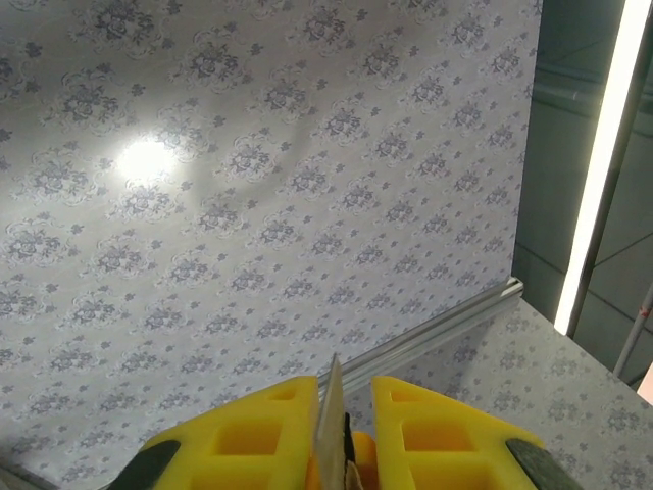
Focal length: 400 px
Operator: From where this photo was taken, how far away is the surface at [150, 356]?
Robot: 0.593 m
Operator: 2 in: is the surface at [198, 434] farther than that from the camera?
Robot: yes
